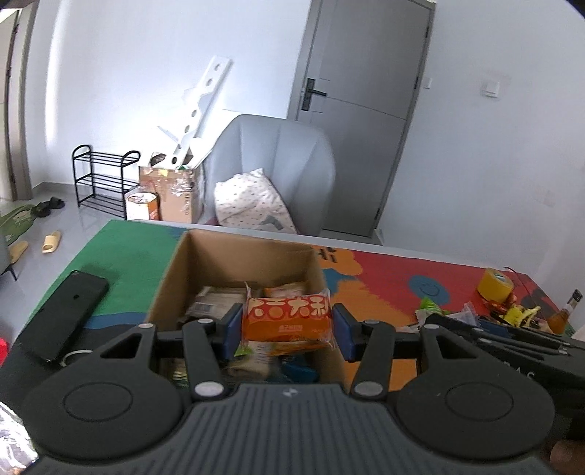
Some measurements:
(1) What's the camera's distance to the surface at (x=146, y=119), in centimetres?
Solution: 163.8
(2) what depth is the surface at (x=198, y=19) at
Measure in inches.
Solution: 50.8
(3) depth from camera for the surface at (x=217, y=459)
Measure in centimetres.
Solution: 3.7
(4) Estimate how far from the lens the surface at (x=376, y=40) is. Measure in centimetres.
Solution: 140.1
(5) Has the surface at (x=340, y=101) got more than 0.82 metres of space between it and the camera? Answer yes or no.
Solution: Yes
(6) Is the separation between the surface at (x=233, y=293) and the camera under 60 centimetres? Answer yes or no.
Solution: Yes
